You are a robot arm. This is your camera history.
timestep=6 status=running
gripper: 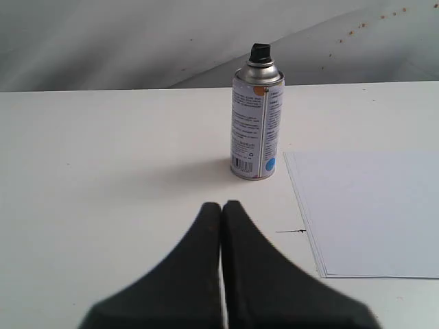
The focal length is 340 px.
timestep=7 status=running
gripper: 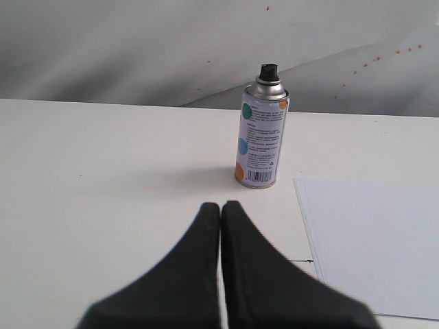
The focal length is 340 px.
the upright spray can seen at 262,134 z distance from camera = 38 centimeters
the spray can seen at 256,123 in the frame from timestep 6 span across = 6 centimeters
